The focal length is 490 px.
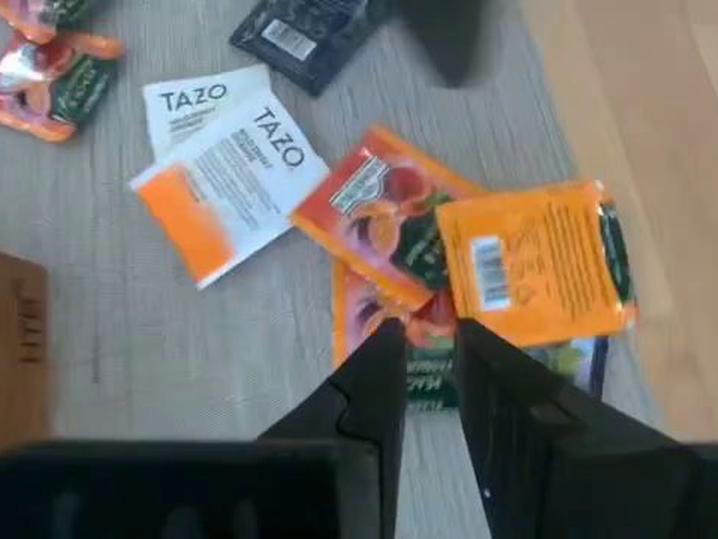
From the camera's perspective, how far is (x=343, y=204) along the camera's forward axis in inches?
8.81

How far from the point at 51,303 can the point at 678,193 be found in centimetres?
30.1

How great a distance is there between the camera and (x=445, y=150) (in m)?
0.231

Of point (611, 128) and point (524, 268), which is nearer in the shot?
point (524, 268)

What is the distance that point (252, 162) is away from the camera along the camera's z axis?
0.232 metres

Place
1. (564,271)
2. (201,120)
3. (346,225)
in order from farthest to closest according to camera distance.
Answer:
1. (201,120)
2. (346,225)
3. (564,271)

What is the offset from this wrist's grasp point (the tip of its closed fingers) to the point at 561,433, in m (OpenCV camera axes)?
(0.011, 0.002, -0.049)

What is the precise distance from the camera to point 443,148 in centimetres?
23.2

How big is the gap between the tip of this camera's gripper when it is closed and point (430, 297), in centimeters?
9.9

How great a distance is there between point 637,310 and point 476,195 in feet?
0.279

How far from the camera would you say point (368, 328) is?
211 millimetres

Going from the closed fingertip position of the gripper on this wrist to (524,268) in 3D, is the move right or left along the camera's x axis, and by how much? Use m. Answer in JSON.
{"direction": "right", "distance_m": 0.055}

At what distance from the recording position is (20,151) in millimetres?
267

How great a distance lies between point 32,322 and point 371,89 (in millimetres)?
198

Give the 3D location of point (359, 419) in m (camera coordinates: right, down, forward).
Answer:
(0.000, 0.020, 0.064)

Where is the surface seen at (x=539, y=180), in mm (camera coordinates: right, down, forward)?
(84, -41, 221)

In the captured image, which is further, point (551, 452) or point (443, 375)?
point (443, 375)

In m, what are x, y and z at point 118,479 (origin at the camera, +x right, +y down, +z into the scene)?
(-0.017, 0.015, 0.034)

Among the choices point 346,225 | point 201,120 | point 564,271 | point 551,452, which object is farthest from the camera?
point 201,120

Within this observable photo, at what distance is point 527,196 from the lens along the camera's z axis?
20.5cm

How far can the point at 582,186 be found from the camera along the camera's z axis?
20.4 centimetres

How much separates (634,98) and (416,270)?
135 mm

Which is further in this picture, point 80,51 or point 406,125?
point 80,51

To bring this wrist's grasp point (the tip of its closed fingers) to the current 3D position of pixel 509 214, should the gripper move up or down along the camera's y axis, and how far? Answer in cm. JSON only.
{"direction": "up", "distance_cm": 4.2}

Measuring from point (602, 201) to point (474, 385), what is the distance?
5.97 inches

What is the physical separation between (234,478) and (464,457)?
0.182 metres

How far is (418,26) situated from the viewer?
25.1 cm
